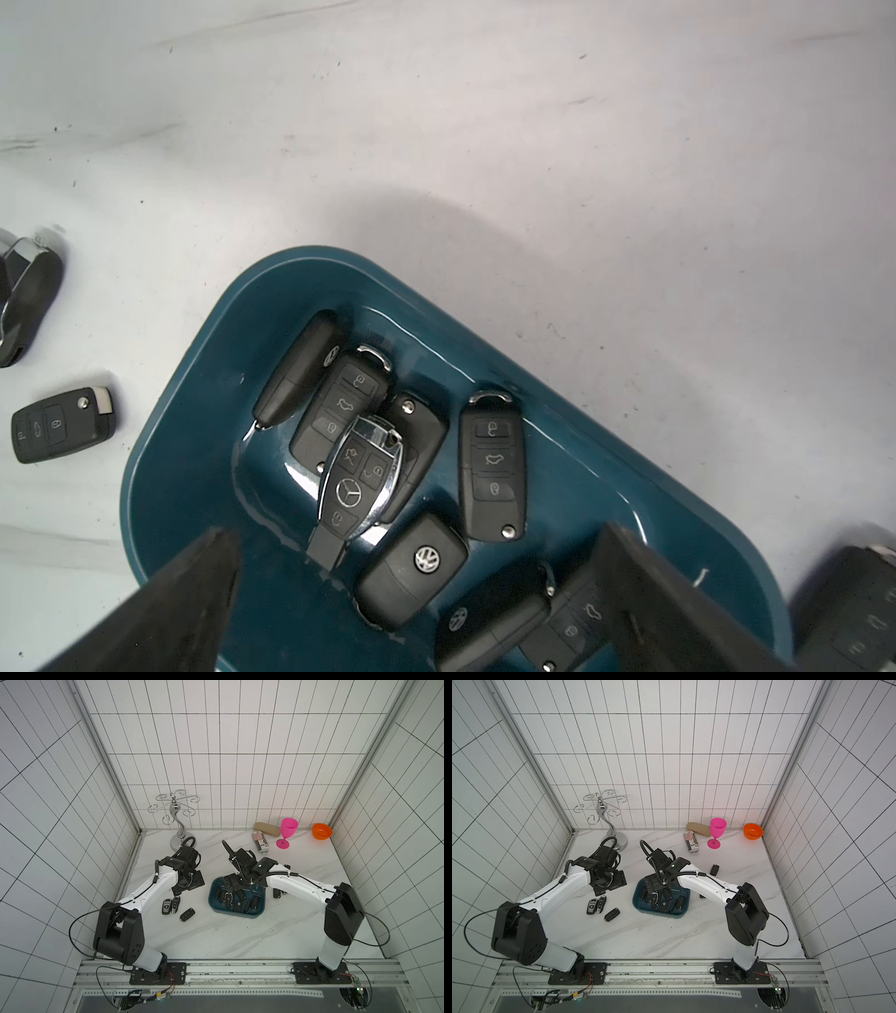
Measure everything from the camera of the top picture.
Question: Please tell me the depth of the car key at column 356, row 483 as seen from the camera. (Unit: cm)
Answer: About 17.6 cm.

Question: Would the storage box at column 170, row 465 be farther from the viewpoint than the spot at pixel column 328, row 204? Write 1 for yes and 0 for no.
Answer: 0

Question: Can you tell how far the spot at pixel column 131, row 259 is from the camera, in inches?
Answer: About 8.5 in.

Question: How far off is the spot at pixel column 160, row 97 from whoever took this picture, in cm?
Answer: About 21.7 cm.

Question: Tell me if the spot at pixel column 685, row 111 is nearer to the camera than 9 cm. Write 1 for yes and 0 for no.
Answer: 0

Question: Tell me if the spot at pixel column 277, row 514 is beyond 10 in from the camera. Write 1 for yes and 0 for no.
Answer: 0

